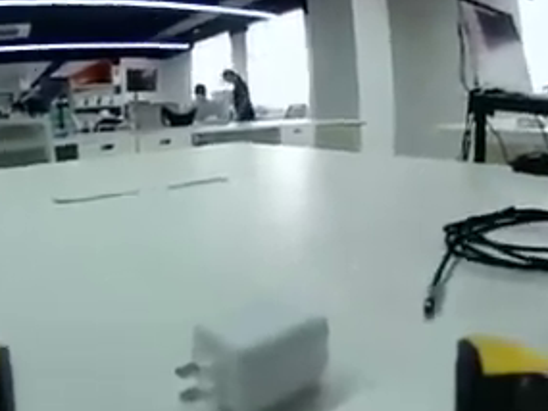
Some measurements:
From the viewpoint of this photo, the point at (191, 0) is 5.21 m away.
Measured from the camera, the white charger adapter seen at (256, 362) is 0.14 m away.
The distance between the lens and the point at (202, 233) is 0.40 m.
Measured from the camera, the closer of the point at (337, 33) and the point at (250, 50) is the point at (337, 33).
